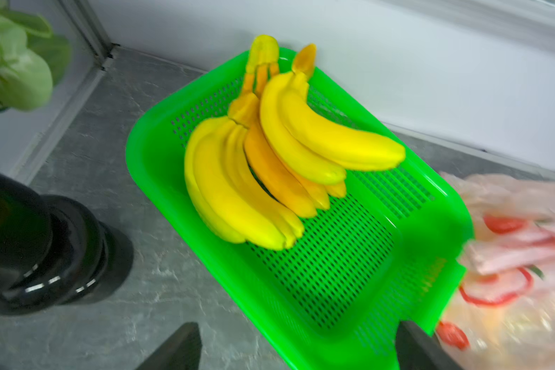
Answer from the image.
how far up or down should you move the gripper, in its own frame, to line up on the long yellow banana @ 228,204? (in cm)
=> 2.8 cm down
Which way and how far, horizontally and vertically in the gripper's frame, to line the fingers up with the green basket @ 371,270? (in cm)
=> 11.4 cm right and 15.0 cm down
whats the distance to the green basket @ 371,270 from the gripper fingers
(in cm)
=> ~27.7 cm
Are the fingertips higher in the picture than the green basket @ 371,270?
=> no
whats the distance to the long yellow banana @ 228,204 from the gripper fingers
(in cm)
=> ~18.0 cm
